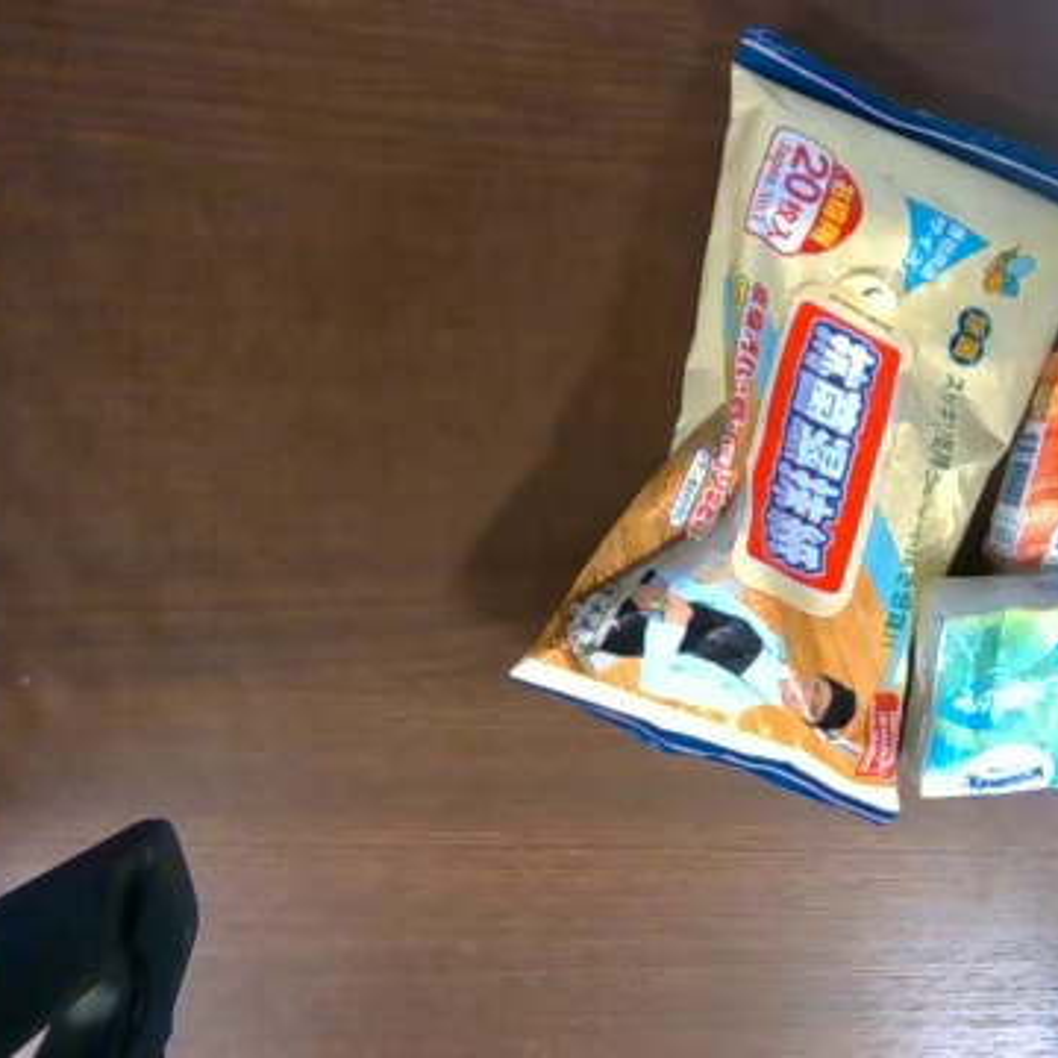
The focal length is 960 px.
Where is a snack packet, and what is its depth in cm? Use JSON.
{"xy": [909, 239], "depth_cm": 30.0}
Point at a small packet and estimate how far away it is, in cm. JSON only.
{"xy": [1006, 627], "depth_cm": 30.0}
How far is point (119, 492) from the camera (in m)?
0.316
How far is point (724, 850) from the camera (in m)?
0.345
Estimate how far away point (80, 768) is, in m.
0.324
